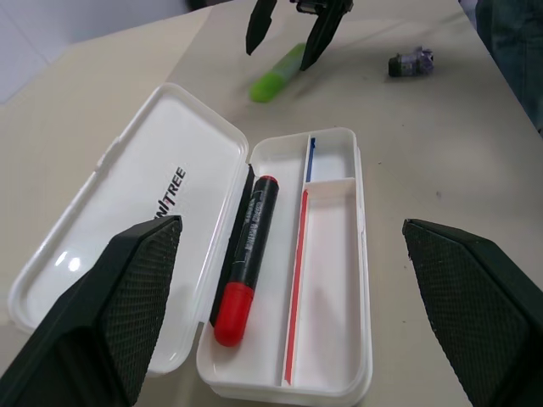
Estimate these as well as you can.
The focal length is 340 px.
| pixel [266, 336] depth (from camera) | 7.1in. |
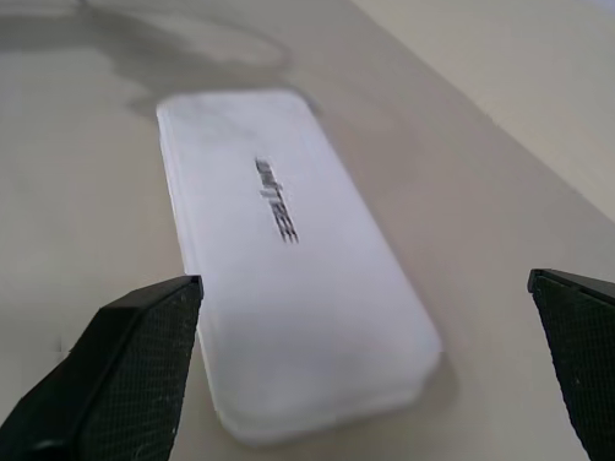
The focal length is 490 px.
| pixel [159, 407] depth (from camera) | 3.0in. |
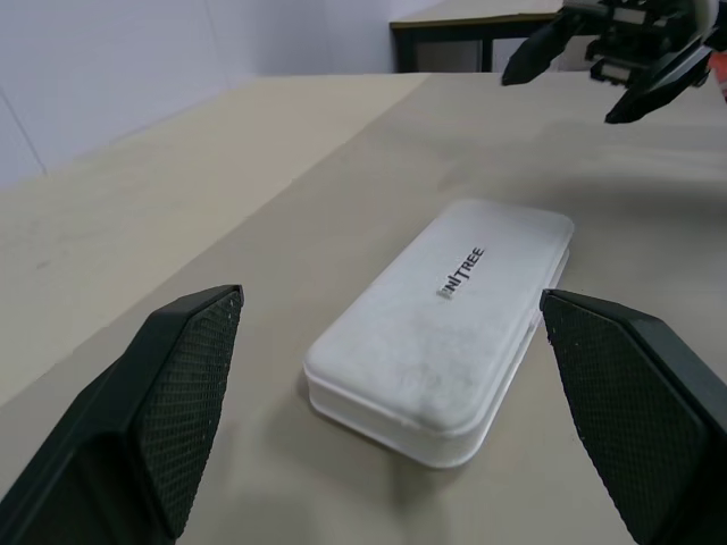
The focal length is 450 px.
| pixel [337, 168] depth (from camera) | 18.1in. |
